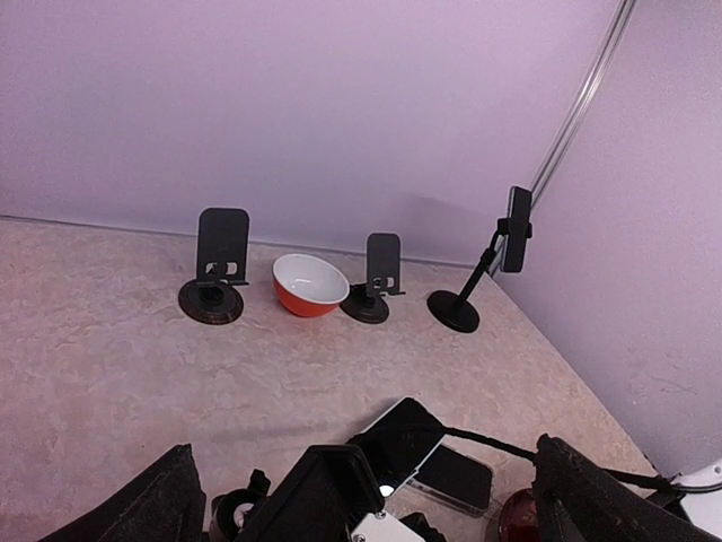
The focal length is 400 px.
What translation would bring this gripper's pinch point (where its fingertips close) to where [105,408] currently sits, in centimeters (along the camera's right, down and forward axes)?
(-26.3, 8.8, 23.8)

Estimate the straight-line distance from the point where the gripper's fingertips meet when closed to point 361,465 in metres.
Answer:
0.05

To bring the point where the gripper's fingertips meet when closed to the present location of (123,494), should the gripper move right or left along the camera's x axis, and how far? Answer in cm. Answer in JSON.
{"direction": "left", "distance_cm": 5.2}

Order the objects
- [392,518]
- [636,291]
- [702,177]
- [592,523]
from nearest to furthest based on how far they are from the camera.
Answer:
1. [592,523]
2. [392,518]
3. [702,177]
4. [636,291]

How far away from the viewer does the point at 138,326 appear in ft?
1.44

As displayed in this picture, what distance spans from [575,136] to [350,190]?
23.93 inches

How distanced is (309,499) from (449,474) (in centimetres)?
35.6

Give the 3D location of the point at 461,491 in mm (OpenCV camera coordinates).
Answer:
(117, 257, 409)

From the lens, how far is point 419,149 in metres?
0.76

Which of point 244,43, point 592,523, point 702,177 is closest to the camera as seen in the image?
point 592,523

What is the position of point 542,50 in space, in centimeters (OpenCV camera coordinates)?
(39.3, -48.4, 71.7)

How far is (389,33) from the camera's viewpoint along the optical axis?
0.59m

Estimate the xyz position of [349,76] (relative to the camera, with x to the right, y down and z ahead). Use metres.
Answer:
(-0.022, -0.327, 0.613)

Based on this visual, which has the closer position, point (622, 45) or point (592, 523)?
point (592, 523)

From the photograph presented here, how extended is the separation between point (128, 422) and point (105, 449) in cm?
4.1

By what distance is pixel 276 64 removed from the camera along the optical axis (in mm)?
555

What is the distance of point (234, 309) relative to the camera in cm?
52.8

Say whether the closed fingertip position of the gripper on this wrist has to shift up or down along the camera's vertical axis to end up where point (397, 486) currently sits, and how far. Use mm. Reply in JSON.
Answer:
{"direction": "down", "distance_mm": 175}

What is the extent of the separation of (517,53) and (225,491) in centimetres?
88.7

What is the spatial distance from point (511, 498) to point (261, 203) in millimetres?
608

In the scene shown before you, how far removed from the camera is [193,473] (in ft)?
0.30

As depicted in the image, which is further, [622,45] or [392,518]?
[622,45]

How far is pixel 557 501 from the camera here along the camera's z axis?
0.262 ft

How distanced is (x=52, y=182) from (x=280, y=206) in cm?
41.3

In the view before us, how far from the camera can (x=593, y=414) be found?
65.4 cm

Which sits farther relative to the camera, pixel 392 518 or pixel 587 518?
pixel 392 518

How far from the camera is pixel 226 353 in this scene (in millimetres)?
469
